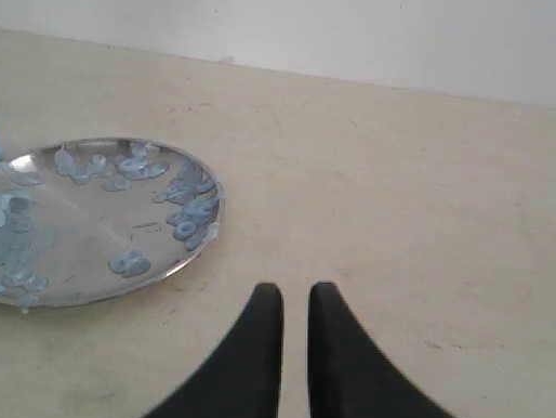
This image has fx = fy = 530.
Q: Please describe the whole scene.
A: A round, shiny metal plate with blue-grey smears or patches on it sits at the left on a pale tan surface. Two dark gripper fingers reach in from the bottom, with nothing between them. A plain whitish area runs along the top of the view.
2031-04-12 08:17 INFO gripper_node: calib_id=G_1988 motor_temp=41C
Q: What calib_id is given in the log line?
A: G_1988
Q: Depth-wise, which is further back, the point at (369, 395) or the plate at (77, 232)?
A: My answer is the plate at (77, 232).
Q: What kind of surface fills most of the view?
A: A flat, light tan surface
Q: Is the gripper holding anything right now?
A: No, nothing is between its fingers
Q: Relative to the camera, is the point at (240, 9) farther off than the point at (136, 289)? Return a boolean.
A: True
